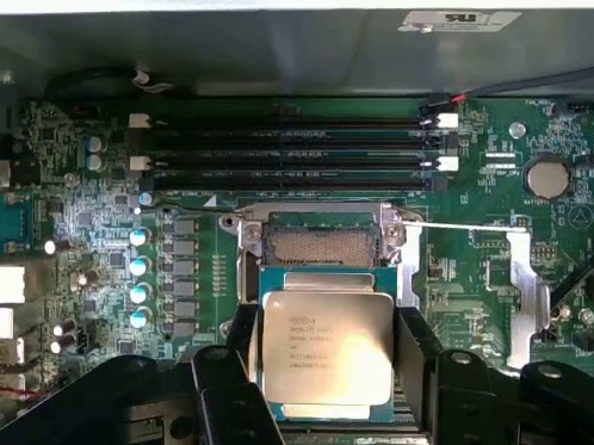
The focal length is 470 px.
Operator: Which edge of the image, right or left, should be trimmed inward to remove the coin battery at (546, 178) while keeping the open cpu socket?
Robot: Right.
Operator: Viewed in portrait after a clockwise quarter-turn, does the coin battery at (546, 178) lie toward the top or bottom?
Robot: Bottom.
